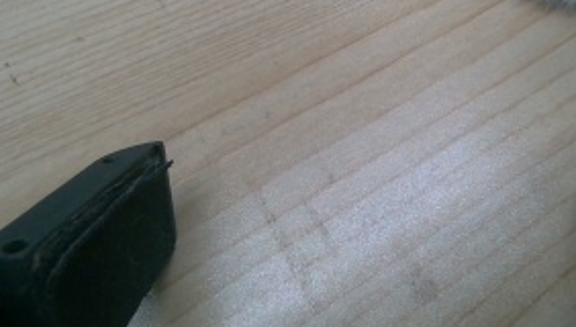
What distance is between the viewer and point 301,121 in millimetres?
114

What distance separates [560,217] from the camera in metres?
0.10

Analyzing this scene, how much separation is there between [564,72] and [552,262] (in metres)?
0.05

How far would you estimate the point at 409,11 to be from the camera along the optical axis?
12.3cm

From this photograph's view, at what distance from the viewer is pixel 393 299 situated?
96mm

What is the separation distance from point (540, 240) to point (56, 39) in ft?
0.45

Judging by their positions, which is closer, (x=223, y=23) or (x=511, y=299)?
(x=511, y=299)

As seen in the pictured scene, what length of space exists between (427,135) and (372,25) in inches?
1.46

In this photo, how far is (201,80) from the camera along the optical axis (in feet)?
0.40

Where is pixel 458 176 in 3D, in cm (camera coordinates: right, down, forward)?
(4.1, 0.3, 10.3)

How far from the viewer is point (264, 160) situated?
0.11 metres

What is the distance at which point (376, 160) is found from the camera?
108 mm

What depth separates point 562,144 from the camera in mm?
102

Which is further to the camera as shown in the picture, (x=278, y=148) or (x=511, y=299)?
(x=278, y=148)

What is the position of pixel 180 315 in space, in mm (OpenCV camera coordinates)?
(-22, 32, 100)

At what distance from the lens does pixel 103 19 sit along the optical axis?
13.3 centimetres

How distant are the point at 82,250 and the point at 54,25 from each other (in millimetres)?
95

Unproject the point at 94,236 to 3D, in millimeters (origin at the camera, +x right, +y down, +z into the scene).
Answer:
(-27, 10, 68)

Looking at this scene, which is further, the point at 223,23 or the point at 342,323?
the point at 223,23

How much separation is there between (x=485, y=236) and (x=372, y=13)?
0.07 meters
